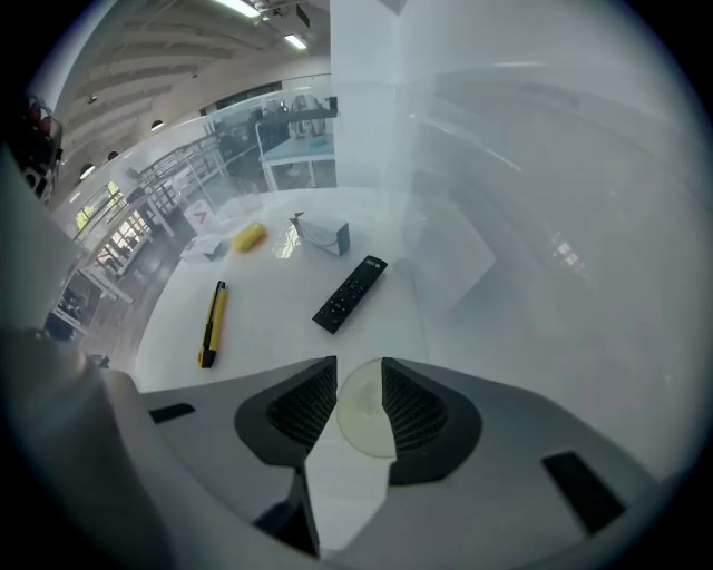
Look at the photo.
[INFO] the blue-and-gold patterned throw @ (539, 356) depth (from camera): No blue-and-gold patterned throw in this image
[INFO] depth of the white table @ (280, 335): 9 in
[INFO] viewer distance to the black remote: 10 in
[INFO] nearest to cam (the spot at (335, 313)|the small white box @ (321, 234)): The spot at (335, 313)
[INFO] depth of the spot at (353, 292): 10 in
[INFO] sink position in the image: Not in frame
